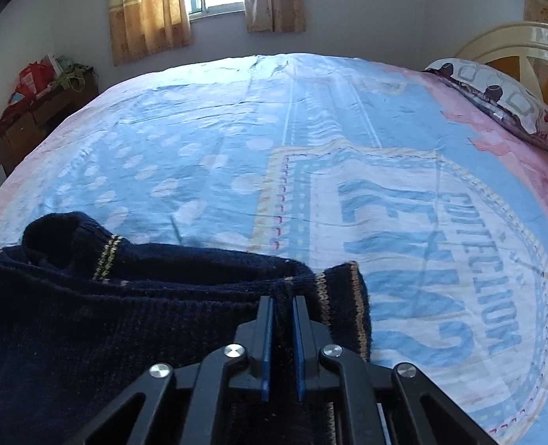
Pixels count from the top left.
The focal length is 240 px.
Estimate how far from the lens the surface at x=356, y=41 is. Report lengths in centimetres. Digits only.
133.5
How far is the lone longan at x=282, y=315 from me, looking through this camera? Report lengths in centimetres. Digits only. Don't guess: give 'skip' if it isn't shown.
skip
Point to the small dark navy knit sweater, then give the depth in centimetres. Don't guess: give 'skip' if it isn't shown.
x=81, y=324, 10.4cm
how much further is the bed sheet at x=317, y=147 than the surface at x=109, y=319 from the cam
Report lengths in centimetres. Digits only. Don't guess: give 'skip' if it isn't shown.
15.0
